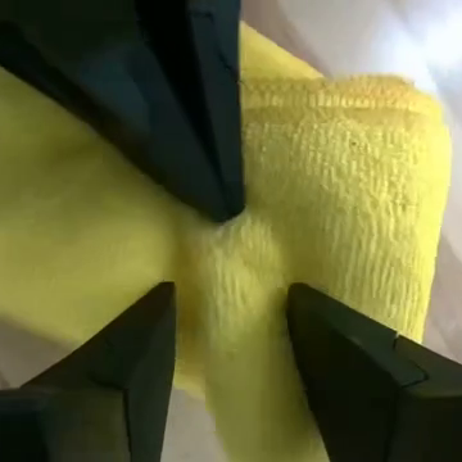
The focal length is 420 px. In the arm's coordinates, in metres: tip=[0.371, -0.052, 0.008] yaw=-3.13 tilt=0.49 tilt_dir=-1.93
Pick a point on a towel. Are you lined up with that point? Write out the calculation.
Towel: pixel (231, 262)
Going straight down, the gripper lands at: (245, 301)
Gap right in the image ≈ -0.004 m
Gap up in the image ≈ 0.011 m
Image right, in the arm's axes = (cos(yaw), sin(yaw)) = (cos(-3.13), sin(-3.13)) = (-1.000, -0.012)
Image up, in the arm's axes = (-sin(yaw), cos(yaw)) = (0.012, -1.000)
Move = gap right * image right + gap up * image up = -0.004 * (-1.000, -0.012) + 0.011 * (0.012, -1.000) = (0.004, -0.011) m
Goal = tip + move = (0.371, -0.052) + (0.004, -0.011) = (0.375, -0.063) m
Length of the move = sqrt(0.004^2 + (-0.011)^2) = 0.012 m
Lined up (within 0.02 m)? 0.012 < 0.02, so yes
